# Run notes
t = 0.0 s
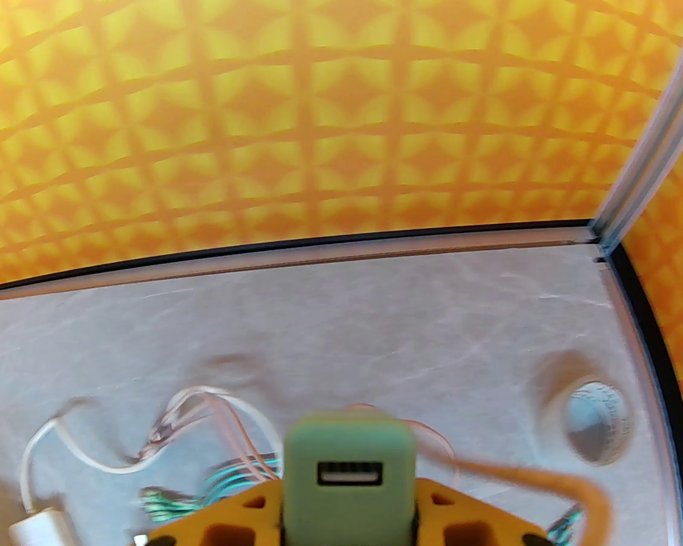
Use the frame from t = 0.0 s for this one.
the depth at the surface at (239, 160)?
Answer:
0.344 meters
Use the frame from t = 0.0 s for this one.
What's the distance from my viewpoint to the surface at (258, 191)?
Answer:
0.379 meters
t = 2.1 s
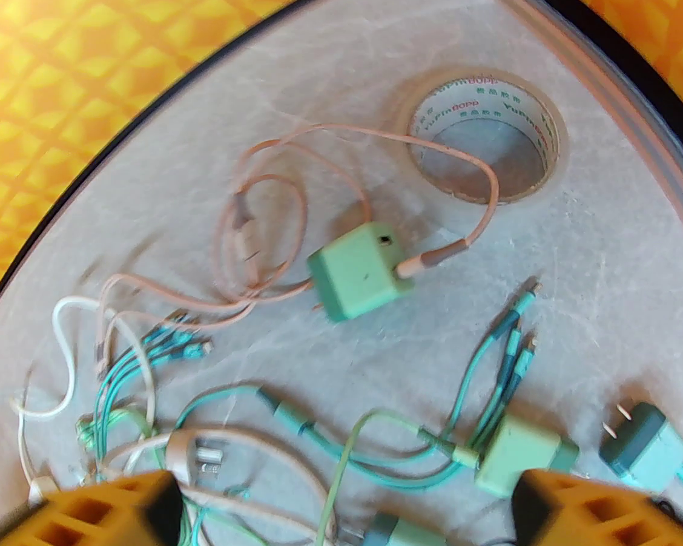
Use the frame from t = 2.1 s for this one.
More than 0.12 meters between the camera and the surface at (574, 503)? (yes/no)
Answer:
no
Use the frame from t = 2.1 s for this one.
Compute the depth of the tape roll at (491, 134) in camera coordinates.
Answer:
0.228 meters
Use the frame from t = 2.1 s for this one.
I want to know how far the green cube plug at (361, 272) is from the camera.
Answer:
0.202 meters
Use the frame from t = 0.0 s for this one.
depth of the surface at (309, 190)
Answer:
0.386 meters
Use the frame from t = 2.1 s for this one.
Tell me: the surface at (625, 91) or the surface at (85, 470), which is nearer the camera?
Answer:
the surface at (625, 91)
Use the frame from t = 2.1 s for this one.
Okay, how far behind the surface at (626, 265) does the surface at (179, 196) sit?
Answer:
0.108 meters
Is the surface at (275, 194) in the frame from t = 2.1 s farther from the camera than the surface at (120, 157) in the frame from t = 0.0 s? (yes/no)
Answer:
no
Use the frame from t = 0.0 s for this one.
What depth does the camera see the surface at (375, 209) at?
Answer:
0.418 meters
